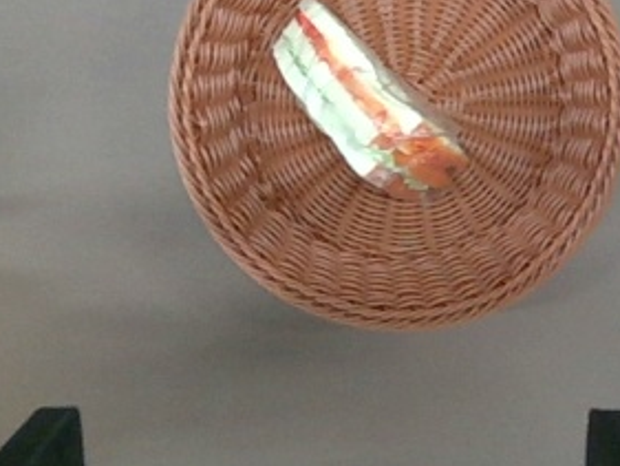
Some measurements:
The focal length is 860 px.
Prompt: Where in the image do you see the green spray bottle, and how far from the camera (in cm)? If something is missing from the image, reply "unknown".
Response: unknown

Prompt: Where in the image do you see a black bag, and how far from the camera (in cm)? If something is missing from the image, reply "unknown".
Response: unknown

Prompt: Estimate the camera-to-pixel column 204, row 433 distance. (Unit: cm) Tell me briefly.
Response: Approximately 67.0 cm.

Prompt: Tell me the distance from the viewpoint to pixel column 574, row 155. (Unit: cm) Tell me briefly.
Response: 55.2 cm from the camera.

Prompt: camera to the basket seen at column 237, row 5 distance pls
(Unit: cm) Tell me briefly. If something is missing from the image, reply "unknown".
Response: Around 54.9 cm.

